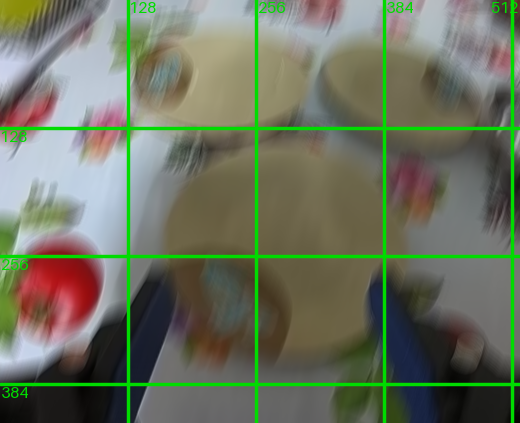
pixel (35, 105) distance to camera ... 30.1 centimetres
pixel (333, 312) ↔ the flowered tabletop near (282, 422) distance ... 6.9 centimetres
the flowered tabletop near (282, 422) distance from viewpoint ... 18.0 centimetres
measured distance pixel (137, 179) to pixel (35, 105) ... 14.9 centimetres
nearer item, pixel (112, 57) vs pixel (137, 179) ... Pixel (137, 179)
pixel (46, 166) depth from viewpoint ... 26.5 centimetres
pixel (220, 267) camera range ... 22.3 centimetres
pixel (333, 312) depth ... 20.9 centimetres
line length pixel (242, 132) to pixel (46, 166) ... 15.8 centimetres
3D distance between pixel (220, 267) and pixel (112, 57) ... 25.5 centimetres
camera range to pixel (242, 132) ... 27.0 centimetres
